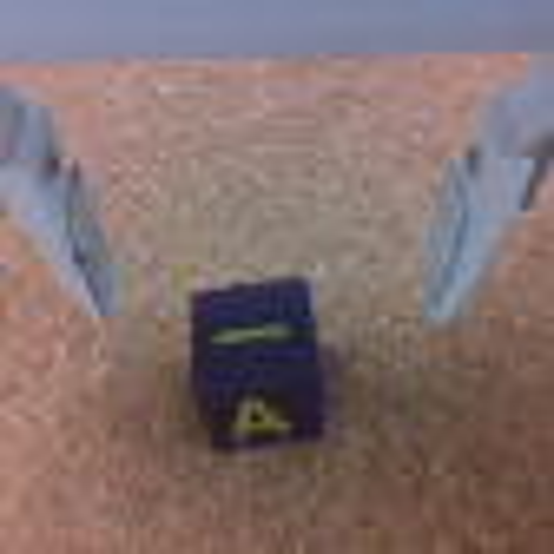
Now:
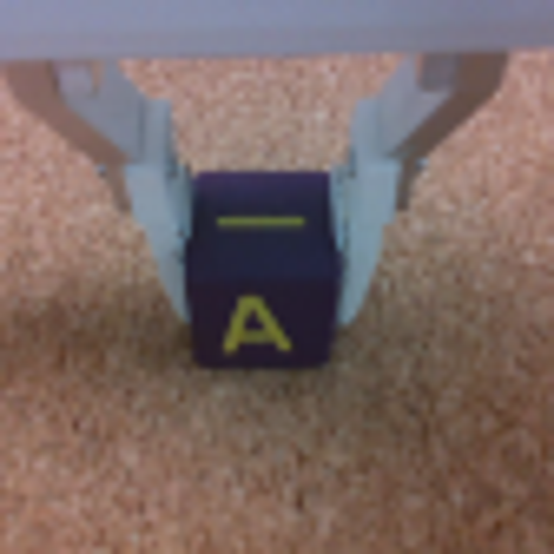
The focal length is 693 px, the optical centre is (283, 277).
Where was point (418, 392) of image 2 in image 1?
[413, 454]
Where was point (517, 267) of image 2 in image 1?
[509, 331]
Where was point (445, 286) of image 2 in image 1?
[441, 352]
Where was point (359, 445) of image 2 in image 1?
[360, 504]
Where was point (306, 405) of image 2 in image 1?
[316, 469]
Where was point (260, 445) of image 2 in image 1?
[277, 506]
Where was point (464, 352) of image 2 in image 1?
[455, 416]
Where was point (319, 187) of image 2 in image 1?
moved
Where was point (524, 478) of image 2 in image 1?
[501, 532]
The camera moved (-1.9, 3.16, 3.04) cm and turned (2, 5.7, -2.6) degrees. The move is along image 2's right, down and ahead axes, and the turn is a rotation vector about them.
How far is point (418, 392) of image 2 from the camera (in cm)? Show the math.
Same point in image 1: (413, 454)
Lens distortion: small
Corrected for the turn = (413, 454) rotated by (-2, -5.7, 2.6) degrees = (335, 482)
Disparity in y = 482 - 392 = 90 px
Pixels from centre = 482 - 277 = 205 px
Depth = (focal length * move down - pixels from centre * move ahead) / disparity = (693 * 3.16 - 205 * 3.04) / 90 = (2189.88 - 623.2) / 90 = 1566.68 / 90 = 17.4 cm
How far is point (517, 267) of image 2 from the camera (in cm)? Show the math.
Same point in image 1: (509, 331)
Lens distortion: small
Corrected for the turn = (509, 331) rotated by (-2, -5.7, 2.6) degrees = (432, 362)
Disparity in y = 362 - 267 = 95 px
Pixels from centre = 362 - 277 = 85 px
Depth = (focal length * move down - pixels from centre * move ahead) / disparity = (693 * 3.16 - 85 * 3.04) / 95 = (2189.88 - 258.4) / 95 = 1931.48 / 95 = 20.3 cm
